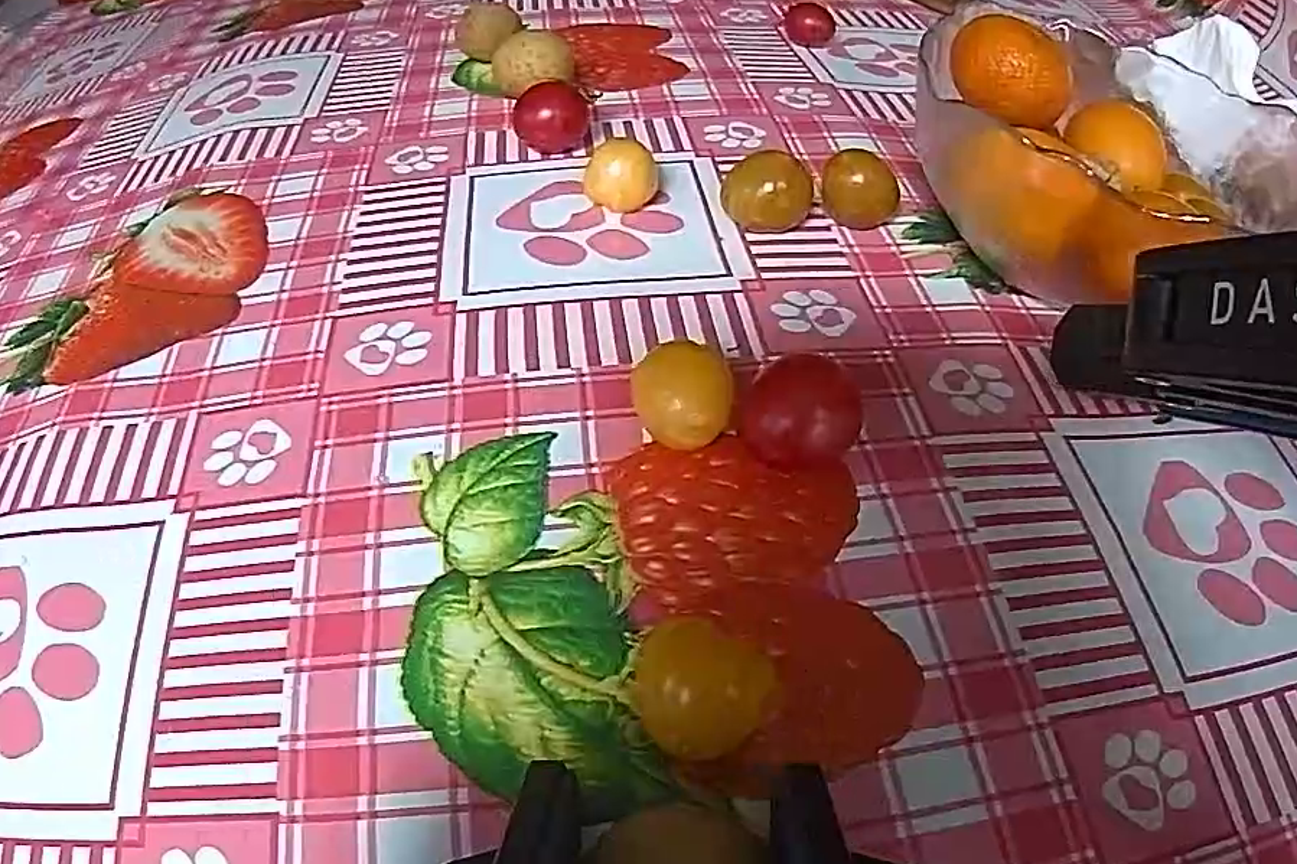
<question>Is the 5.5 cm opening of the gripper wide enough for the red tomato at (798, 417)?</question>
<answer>Yes</answer>
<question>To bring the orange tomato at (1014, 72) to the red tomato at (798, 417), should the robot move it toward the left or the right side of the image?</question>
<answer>Left</answer>
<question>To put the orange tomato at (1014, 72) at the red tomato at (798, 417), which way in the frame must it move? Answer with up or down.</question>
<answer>Down</answer>
